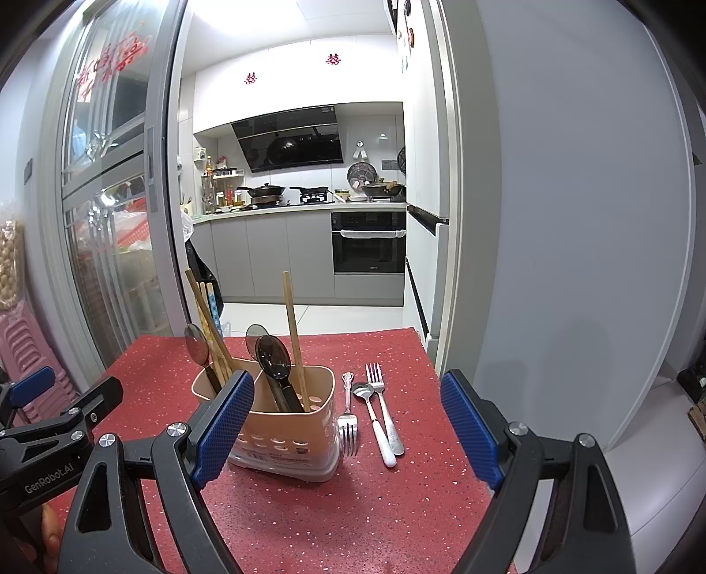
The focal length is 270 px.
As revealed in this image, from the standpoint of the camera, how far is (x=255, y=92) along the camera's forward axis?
160.9 centimetres

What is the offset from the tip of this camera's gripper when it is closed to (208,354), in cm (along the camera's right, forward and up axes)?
(-16.5, 16.3, -2.7)

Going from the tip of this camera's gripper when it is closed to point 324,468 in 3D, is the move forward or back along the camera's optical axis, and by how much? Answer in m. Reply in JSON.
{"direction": "forward", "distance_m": 0.148}

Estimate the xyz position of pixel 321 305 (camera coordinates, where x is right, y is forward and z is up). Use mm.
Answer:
(-192, 2127, -29)

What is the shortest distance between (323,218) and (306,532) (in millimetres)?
1861

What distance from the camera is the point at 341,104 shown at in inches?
64.51

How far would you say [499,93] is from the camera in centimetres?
28.1

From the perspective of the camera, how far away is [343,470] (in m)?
0.29

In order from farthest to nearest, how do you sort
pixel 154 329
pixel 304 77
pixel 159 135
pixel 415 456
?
pixel 304 77 → pixel 154 329 → pixel 159 135 → pixel 415 456

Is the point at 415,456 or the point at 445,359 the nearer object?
the point at 415,456

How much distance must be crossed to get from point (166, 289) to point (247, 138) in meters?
1.99

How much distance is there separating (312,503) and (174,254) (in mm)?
609

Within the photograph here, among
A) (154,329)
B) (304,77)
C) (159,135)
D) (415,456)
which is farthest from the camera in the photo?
(304,77)

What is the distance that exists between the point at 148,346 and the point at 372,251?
1.59m

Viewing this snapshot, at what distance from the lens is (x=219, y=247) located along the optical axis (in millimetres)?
2070

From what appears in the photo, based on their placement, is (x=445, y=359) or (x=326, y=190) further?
(x=326, y=190)

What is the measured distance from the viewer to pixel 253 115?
5.587 ft

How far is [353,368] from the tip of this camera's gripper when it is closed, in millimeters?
381

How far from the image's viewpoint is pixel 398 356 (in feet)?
1.72

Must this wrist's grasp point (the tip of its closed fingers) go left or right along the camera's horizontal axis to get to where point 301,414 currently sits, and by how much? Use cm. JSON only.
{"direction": "left", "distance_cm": 4.1}

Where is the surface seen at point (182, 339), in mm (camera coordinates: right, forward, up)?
(-424, 614, -98)

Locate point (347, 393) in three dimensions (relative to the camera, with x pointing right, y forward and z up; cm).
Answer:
(0.3, 42.9, -15.0)

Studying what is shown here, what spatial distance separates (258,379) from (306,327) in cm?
155.5

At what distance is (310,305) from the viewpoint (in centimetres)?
213.5

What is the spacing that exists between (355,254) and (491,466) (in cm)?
191.5

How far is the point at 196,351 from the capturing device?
279 mm

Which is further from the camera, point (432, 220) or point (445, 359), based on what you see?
point (432, 220)
